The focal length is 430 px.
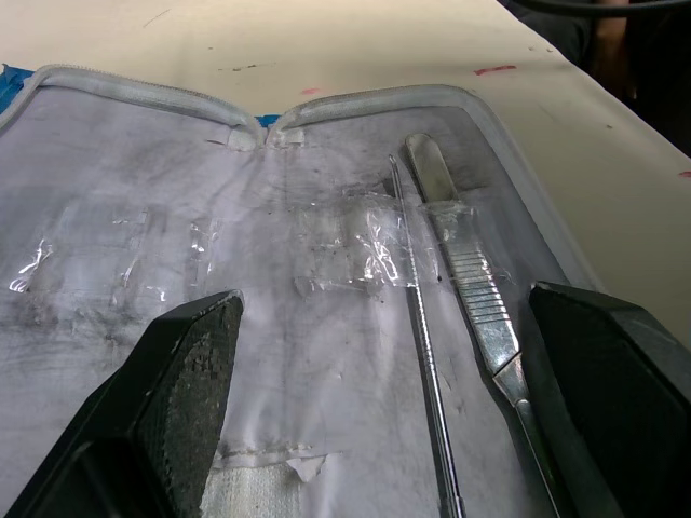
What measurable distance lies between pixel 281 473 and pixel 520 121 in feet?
0.488

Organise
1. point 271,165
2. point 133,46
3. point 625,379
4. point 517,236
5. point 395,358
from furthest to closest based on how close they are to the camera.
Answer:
point 133,46 → point 271,165 → point 517,236 → point 395,358 → point 625,379

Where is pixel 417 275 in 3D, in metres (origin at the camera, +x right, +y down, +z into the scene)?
(0.017, 0.004, 0.105)

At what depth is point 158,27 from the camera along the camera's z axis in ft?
0.816

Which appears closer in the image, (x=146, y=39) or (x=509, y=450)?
(x=509, y=450)

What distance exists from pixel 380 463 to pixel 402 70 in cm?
17.5

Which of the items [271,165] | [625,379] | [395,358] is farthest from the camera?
[271,165]

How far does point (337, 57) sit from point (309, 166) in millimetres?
100

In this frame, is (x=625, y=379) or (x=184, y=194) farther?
(x=184, y=194)

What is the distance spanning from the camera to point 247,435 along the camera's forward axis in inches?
3.18

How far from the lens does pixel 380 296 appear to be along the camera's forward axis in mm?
101

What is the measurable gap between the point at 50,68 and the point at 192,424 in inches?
5.82

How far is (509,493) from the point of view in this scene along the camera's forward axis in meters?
0.074

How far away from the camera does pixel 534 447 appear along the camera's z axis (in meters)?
0.080

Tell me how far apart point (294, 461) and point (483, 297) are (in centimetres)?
5.5

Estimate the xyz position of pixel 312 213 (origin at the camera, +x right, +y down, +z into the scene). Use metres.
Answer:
(-0.010, -0.013, 0.121)

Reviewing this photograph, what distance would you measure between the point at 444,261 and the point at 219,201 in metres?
0.066

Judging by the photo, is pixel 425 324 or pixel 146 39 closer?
pixel 425 324

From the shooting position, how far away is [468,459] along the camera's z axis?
78 mm

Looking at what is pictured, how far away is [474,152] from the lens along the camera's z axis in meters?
0.140

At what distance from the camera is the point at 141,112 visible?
6.04 inches

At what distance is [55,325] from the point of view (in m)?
0.093

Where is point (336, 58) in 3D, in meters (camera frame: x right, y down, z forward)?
(-0.005, -0.098, 0.207)
